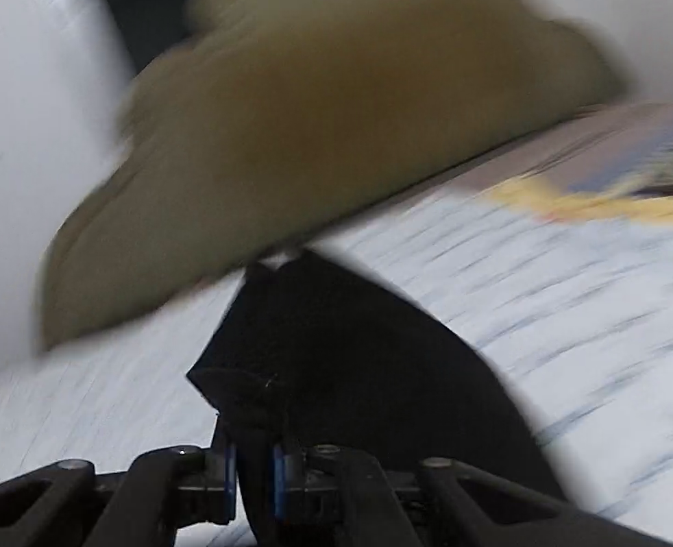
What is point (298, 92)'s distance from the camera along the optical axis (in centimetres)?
119.8

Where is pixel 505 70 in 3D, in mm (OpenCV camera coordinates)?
(528, -610, 1407)

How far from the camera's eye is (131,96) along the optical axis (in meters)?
1.069

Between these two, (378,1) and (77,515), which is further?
(378,1)

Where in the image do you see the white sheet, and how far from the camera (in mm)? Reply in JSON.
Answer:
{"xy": [645, 361], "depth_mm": 276}

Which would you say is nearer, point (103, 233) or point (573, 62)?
point (103, 233)

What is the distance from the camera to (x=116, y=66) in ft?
3.733

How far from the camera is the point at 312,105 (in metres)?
1.215

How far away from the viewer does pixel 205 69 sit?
1.118m

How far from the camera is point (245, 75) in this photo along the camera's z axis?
115.0 centimetres

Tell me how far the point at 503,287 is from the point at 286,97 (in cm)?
88.8

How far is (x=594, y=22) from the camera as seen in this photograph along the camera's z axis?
155.7 cm

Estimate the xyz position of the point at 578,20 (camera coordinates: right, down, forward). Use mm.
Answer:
(907, -904, 1534)

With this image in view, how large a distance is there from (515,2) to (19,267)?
64.20 inches

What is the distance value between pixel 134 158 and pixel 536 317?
3.223ft

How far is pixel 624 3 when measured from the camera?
1469 mm

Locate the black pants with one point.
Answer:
[358, 361]

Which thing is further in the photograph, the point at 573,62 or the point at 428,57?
the point at 573,62

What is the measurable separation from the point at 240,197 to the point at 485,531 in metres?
1.166

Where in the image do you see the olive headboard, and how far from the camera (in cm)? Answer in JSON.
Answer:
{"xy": [323, 128], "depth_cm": 123.2}
